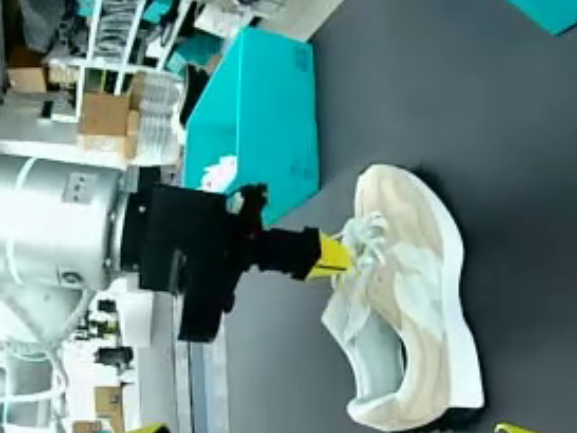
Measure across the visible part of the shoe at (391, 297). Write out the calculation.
Actual size ≈ 12.8 cm
Edges: (328, 307), (458, 288)
Apparent size = √((458 − 328)² + (307 − 288)²) = 131 px
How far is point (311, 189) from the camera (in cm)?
68.7
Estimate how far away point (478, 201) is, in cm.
41.7
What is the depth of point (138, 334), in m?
2.102
